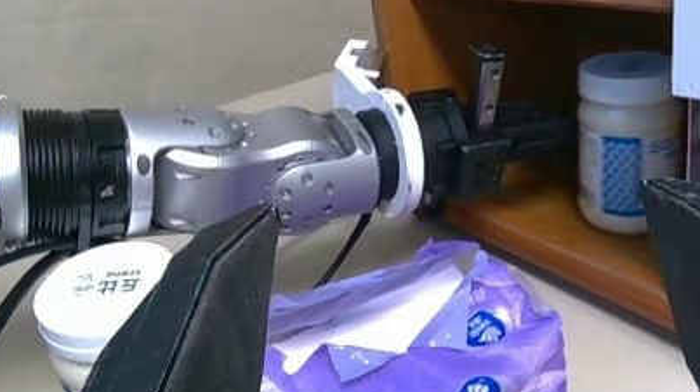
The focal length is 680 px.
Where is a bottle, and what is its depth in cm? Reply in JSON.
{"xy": [631, 115], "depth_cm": 34.0}
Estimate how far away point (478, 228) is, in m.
0.407
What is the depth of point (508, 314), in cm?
29.2
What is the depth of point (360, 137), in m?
0.330
